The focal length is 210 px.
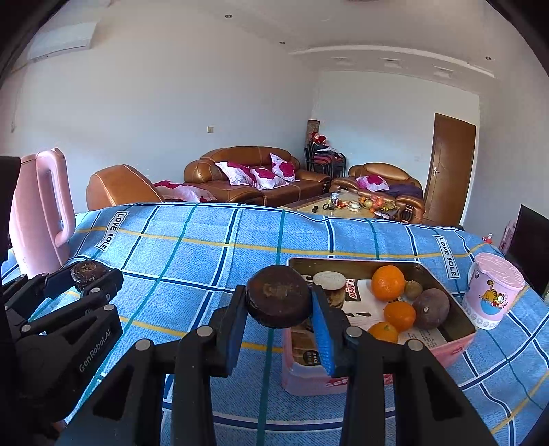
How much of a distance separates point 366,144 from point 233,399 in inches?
171.05

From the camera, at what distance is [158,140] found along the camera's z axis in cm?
190.6

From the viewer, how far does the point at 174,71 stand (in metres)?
1.662

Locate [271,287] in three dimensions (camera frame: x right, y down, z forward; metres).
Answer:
(-0.003, 0.027, 0.110)

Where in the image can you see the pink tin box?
[456, 343]

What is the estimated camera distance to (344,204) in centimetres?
180.6

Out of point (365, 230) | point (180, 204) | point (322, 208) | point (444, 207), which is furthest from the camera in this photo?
point (444, 207)

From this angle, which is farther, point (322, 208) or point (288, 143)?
point (288, 143)

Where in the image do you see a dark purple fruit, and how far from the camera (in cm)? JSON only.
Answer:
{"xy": [430, 308], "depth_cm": 17.4}

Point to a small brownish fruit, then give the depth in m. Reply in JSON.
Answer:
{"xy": [413, 290], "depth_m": 0.233}

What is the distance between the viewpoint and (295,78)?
3237 mm

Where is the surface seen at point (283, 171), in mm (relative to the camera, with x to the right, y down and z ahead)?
(92, -923, 2925)

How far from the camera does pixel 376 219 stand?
358 mm

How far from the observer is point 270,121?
10.436ft

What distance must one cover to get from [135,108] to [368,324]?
2.527 m

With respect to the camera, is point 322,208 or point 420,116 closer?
point 322,208

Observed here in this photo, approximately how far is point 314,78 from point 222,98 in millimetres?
2604

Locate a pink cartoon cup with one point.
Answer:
[492,290]

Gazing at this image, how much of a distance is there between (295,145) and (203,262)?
4030mm

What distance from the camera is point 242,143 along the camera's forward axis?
113.69 inches

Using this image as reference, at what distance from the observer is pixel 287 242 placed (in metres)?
0.317

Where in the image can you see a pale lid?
[329,288]
